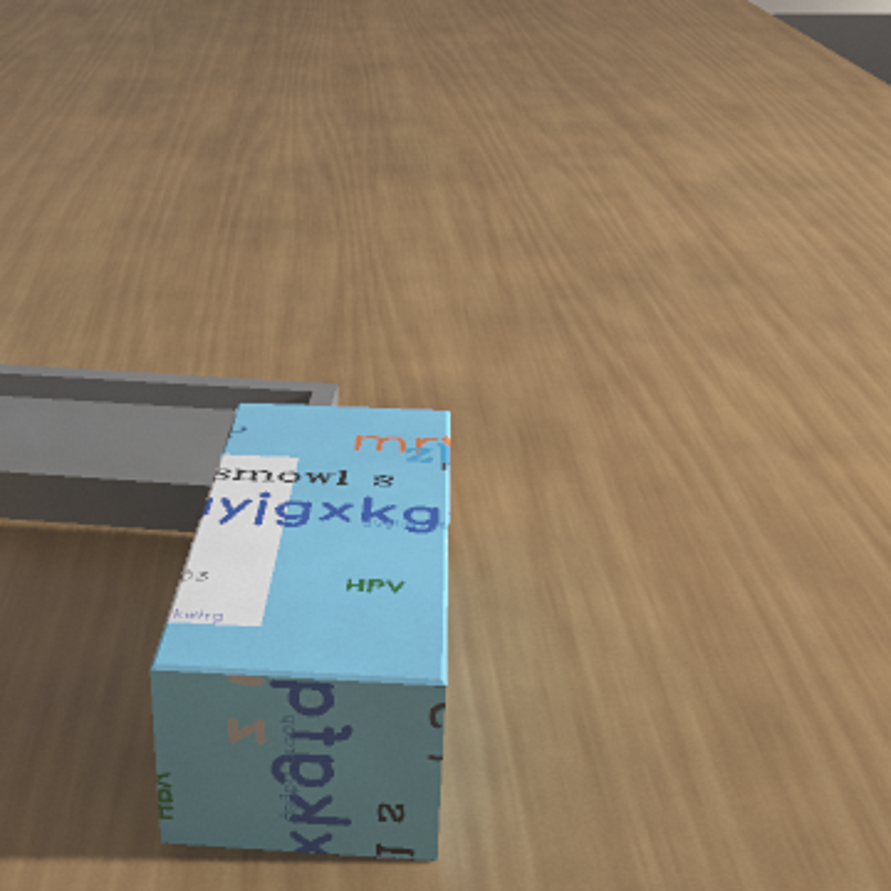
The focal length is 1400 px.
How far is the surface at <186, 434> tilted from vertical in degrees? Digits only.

90

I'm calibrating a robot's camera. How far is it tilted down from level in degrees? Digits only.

27

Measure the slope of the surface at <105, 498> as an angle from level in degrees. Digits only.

90

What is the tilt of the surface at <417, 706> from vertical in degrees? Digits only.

0

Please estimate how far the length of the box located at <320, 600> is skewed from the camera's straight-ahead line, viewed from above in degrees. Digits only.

1

